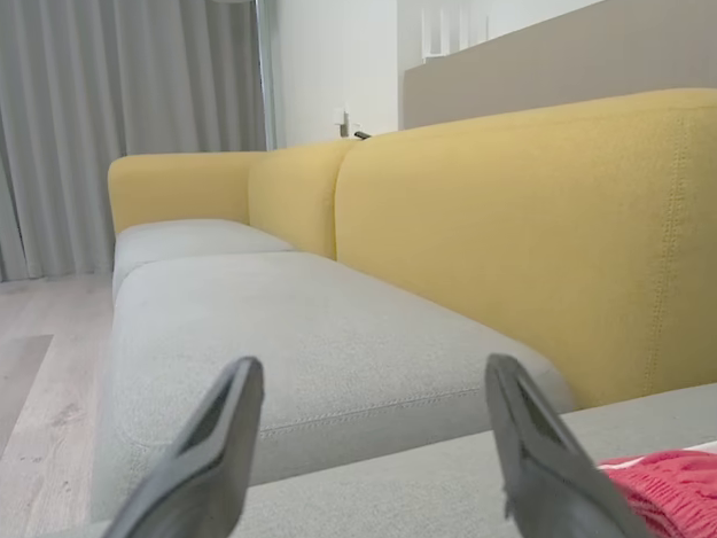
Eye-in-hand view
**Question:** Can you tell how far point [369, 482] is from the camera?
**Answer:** 37.4 cm

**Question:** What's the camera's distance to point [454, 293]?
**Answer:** 105.3 cm

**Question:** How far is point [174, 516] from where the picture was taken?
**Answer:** 6.6 cm

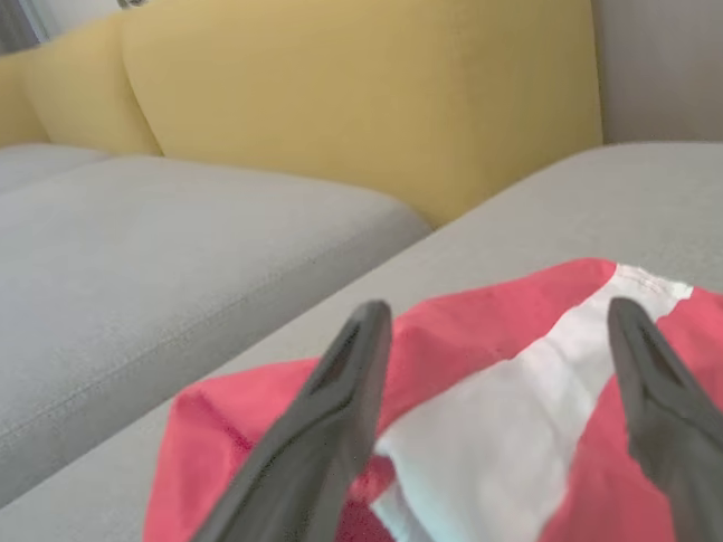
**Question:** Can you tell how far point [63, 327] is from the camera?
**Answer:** 58.8 cm

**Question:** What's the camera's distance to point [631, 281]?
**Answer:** 27.9 cm

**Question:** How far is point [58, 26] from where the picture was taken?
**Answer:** 284.2 cm

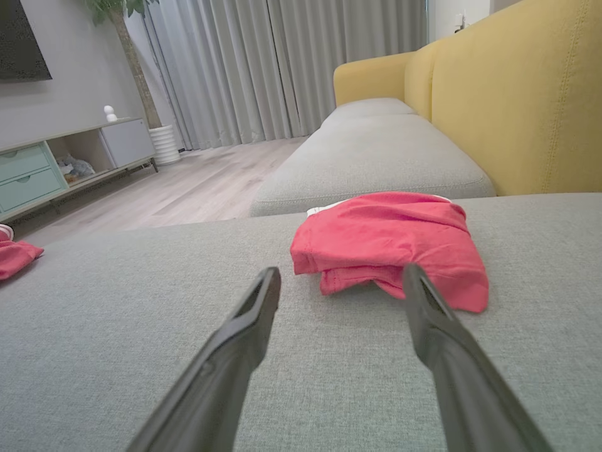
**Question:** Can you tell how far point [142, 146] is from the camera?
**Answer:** 297.5 cm

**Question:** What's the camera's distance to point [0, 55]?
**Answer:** 218.1 cm

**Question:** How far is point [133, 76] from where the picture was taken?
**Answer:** 321.8 cm

